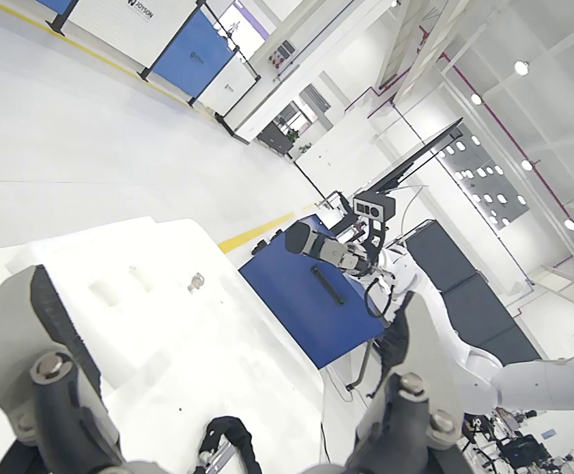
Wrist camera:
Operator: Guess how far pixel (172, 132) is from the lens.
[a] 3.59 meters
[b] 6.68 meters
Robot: a
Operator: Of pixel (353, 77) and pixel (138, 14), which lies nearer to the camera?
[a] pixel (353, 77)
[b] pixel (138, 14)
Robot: b
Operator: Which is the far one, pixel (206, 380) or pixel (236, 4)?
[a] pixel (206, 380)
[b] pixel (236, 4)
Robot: b
